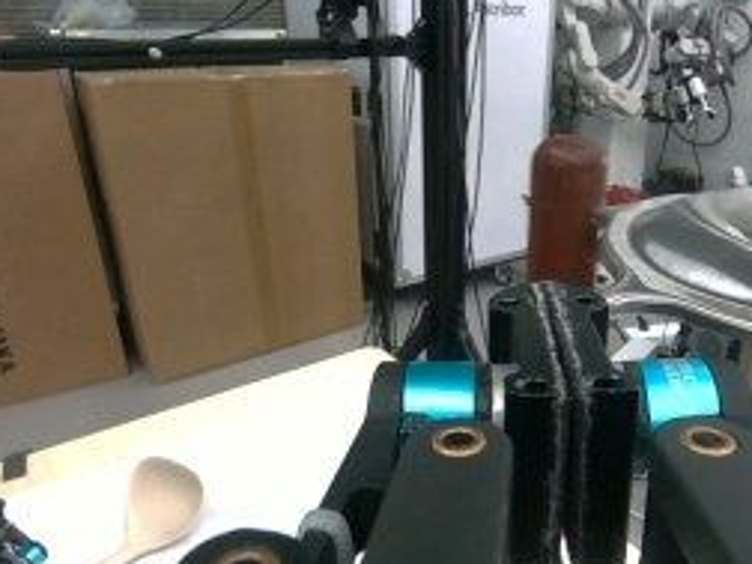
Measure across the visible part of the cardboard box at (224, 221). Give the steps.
True size ≈ 76.1 cm
Edge pixels: (110, 228), (357, 214)
Size in the image = √((357 - 110)² + (228 - 214)²) = 247 px
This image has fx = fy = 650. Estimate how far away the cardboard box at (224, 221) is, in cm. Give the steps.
Depth = focal length × true size / size in the image = 650 × 76.1 / 247 = 200.3 cm
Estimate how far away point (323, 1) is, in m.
1.336
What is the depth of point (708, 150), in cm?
350.9
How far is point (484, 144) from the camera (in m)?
2.575
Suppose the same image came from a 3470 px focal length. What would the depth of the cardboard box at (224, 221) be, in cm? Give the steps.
Depth = focal length × true size / size in the image = 3470 × 76.1 / 247 = 1069.1 cm
